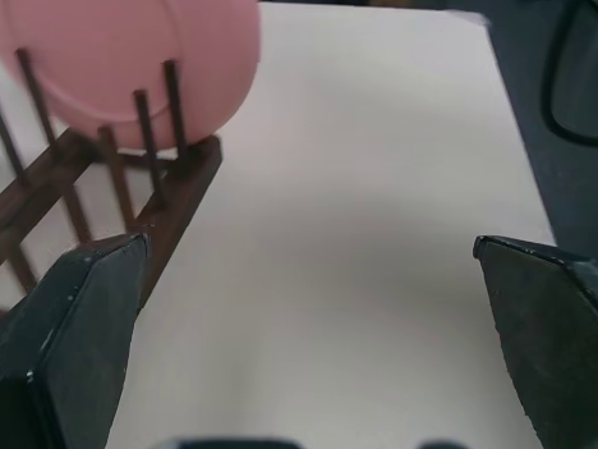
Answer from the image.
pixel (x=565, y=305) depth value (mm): 78
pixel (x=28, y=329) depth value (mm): 63
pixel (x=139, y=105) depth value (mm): 261
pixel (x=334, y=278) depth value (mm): 283
